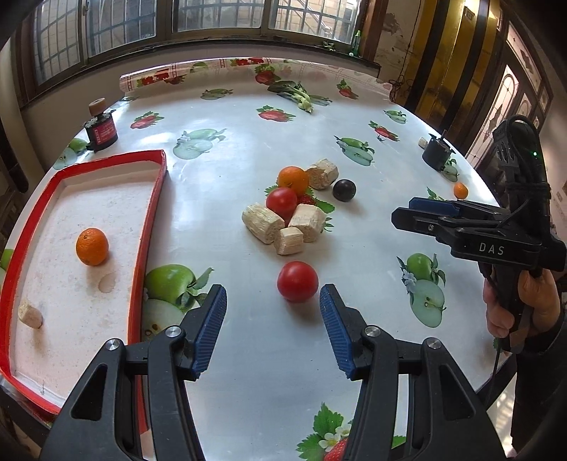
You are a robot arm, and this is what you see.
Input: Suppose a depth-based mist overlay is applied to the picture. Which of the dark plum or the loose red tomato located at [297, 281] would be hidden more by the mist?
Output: the dark plum
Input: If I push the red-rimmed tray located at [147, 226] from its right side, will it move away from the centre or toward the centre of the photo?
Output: away from the centre
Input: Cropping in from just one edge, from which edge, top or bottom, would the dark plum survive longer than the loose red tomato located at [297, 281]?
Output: bottom
